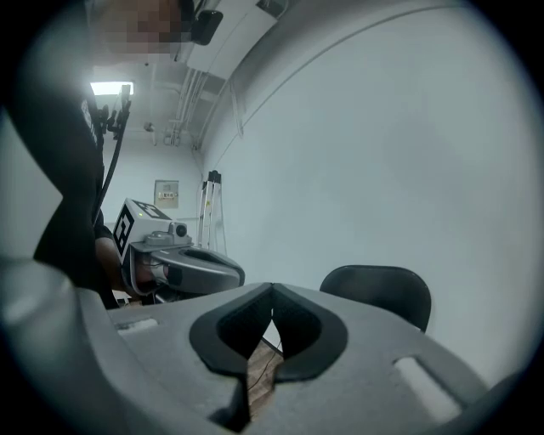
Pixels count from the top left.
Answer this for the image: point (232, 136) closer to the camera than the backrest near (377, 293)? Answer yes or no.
no

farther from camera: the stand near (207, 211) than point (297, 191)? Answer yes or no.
yes

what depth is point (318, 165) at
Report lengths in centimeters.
That's 56.1 centimeters.

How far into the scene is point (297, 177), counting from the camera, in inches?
It's roughly 26.2 inches from the lens.

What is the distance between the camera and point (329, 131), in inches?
I'd say 19.2 inches.

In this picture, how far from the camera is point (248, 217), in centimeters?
Close to 104.2 centimeters.

